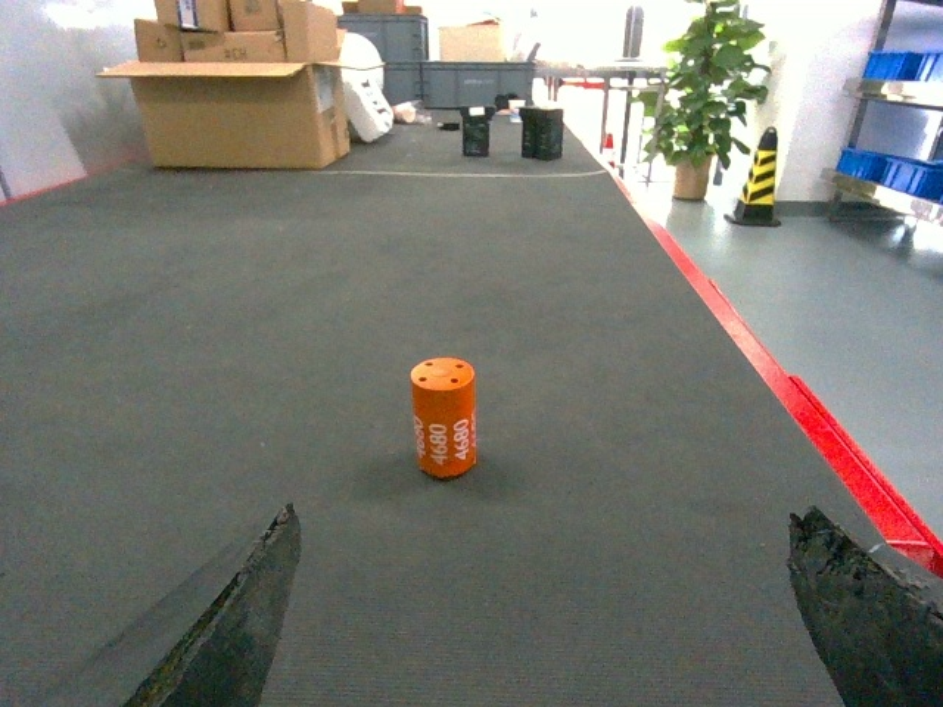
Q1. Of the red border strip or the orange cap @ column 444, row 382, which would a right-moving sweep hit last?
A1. the red border strip

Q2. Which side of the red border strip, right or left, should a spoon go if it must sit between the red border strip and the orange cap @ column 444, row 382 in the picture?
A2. left

